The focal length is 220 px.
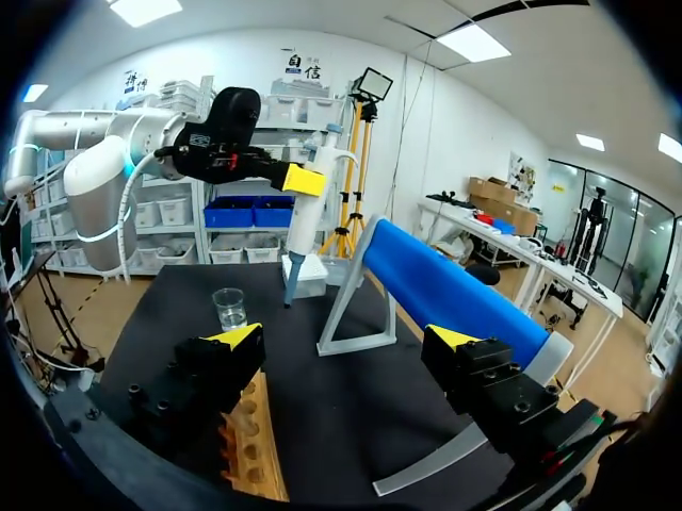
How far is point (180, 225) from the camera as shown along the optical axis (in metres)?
1.55

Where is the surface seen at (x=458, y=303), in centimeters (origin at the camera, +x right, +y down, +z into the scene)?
(9.5, 4.6, 16.7)

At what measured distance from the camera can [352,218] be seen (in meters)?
2.05

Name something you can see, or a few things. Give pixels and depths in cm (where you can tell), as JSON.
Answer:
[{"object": "glass beaker", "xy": [227, 307]}, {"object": "pipette", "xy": [301, 229], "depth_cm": 24.3}, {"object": "white tip box", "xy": [311, 281], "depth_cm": 55.8}]

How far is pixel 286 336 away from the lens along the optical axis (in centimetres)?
43.0

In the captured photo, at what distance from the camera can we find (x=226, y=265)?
2.175 feet

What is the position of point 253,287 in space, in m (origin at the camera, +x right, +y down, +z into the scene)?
(-0.254, 0.108, 0.576)

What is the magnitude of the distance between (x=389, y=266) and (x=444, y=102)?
10.140 feet

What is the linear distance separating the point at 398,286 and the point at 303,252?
0.12 metres

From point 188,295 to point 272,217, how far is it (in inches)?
49.61

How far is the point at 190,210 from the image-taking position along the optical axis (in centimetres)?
162.1

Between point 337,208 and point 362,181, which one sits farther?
point 362,181

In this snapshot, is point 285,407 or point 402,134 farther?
point 402,134

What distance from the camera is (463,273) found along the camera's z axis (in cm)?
17.9

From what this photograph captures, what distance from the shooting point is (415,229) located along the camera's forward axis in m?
2.86

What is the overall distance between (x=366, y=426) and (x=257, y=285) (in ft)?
1.50

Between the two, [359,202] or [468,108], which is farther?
[468,108]

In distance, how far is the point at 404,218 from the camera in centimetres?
278.1
